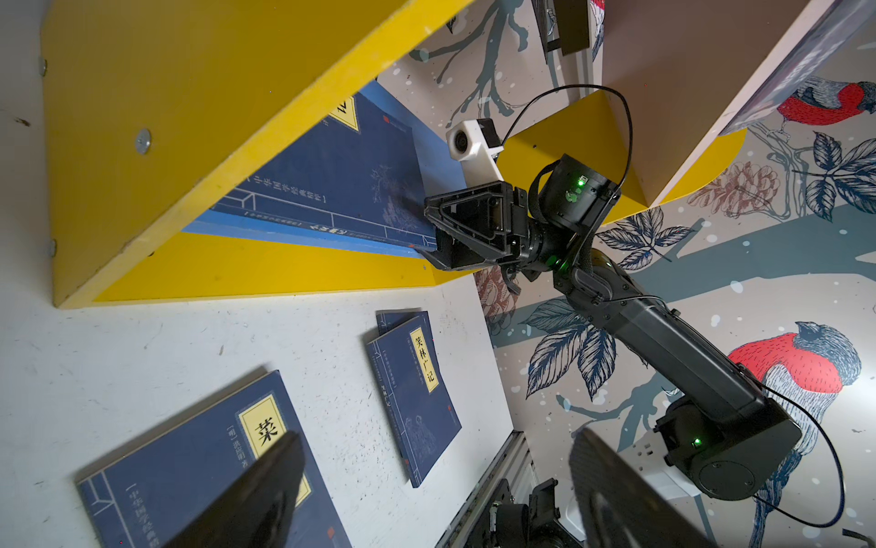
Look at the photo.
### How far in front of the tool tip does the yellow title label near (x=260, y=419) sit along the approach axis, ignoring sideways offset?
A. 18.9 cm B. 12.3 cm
B.

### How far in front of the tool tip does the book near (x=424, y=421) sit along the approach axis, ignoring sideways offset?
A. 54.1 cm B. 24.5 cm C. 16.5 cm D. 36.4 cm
B.

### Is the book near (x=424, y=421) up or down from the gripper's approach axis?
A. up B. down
B.

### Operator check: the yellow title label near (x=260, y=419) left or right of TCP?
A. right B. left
B.

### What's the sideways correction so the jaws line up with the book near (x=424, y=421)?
Left 1.3 cm.

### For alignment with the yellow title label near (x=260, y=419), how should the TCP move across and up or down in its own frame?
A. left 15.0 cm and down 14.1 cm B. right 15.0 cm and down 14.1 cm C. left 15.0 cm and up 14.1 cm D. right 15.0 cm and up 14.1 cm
A.

